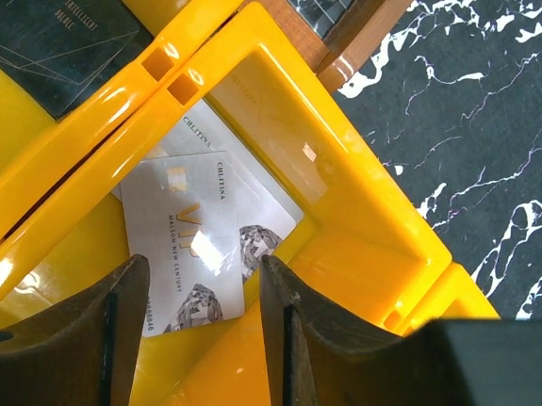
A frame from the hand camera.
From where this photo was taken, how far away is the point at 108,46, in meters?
Looks like 0.169 meters.
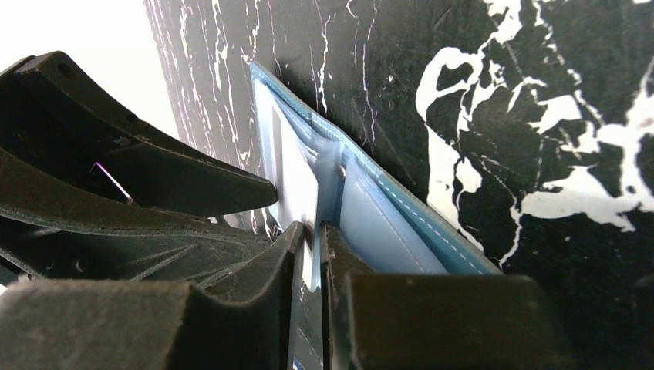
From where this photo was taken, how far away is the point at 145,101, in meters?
Looks like 0.568 meters.
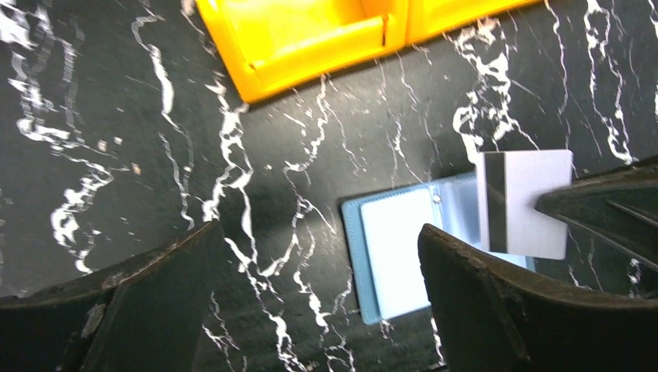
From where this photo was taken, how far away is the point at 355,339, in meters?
Looks like 0.284 meters.
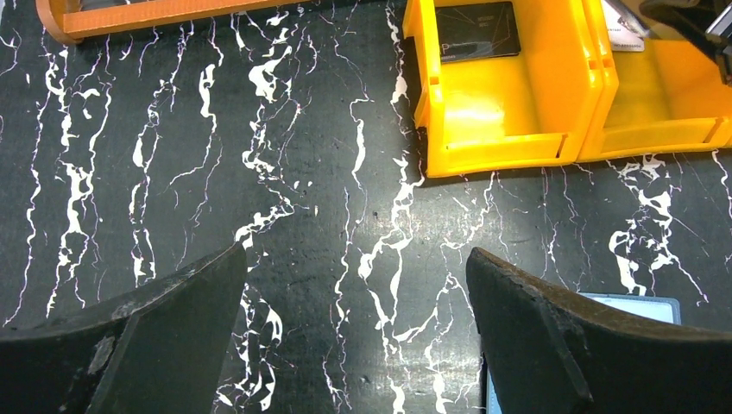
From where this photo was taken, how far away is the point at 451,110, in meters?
Looks like 0.334 meters.
